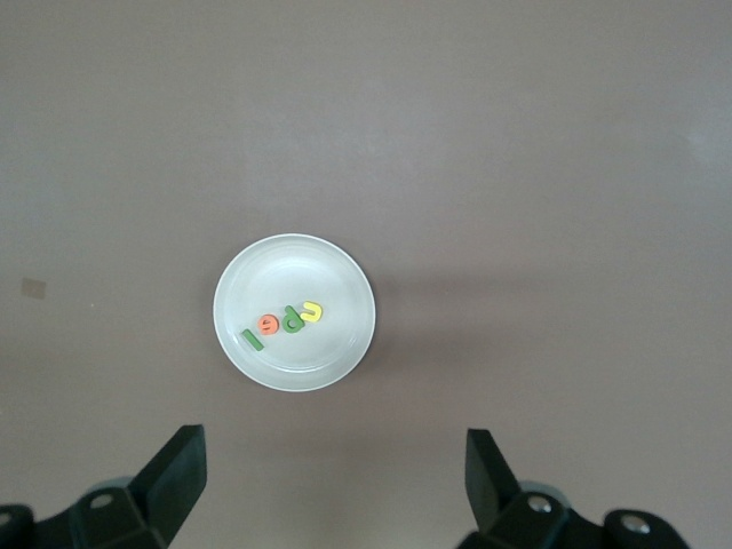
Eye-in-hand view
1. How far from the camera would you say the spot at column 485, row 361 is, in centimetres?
57.2
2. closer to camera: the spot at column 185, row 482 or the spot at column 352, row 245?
spot at column 185, row 482
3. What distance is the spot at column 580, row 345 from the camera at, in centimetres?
56.9
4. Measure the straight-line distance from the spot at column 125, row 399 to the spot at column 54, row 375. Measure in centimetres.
9.8
